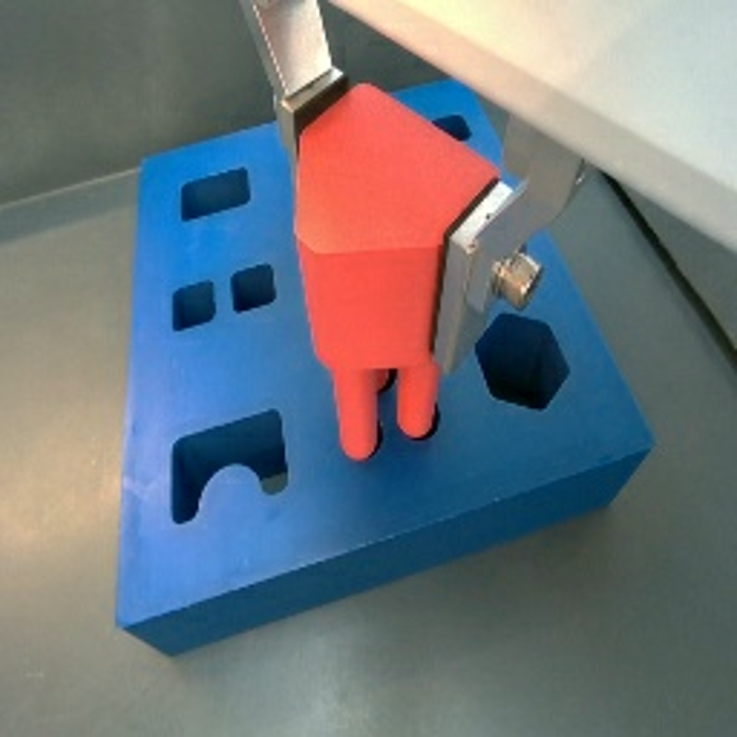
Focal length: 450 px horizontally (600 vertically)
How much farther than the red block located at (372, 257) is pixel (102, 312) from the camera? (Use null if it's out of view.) 20 centimeters
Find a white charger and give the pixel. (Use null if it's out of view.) null
